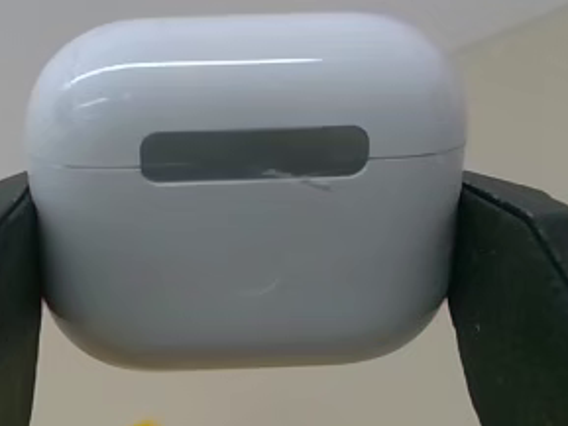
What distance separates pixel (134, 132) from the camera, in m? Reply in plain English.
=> The camera is separated from pixel (134, 132) by 0.081 meters.
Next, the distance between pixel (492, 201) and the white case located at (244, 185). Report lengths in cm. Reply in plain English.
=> The segment joining pixel (492, 201) and the white case located at (244, 185) has a length of 2.7 centimeters.
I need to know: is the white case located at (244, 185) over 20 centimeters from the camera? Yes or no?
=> No.
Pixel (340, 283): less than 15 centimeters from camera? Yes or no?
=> Yes.
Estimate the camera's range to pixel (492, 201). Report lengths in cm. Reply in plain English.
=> Relative to the camera, pixel (492, 201) sits at a depth of 8.9 centimeters.
